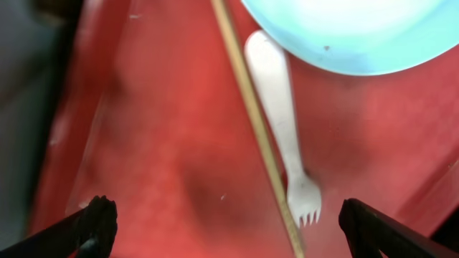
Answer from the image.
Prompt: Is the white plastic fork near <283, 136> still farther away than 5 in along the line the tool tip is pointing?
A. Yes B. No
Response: B

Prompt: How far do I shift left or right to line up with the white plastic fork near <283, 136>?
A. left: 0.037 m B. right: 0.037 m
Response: B

